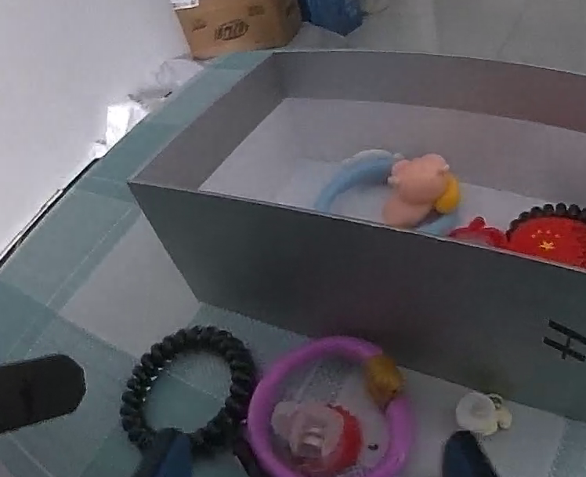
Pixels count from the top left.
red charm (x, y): (331, 420)
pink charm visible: yes
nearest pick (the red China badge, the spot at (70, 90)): red China badge
